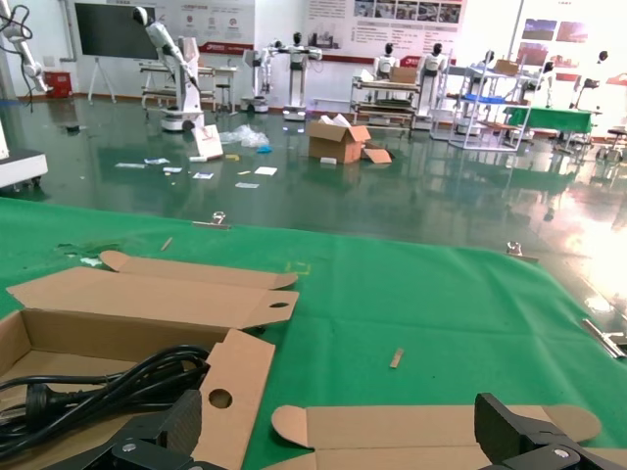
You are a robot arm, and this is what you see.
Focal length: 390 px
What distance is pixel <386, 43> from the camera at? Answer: Roughly 5.37 m.
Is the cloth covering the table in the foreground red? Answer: No, the cloth covering the table in the foreground is green.
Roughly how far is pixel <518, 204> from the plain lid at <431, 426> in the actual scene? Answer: Estimated: 3.39 m.
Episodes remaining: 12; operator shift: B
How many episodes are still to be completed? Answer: 12 episodes
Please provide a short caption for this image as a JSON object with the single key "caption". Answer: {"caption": "Open cardboard boxes on a green-covered table, with robots and scattered litter in the room beyond"}
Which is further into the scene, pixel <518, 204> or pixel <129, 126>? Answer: My answer is pixel <129, 126>.
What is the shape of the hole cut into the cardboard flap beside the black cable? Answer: The hole is round.
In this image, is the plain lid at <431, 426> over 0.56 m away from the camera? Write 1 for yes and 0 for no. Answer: 0
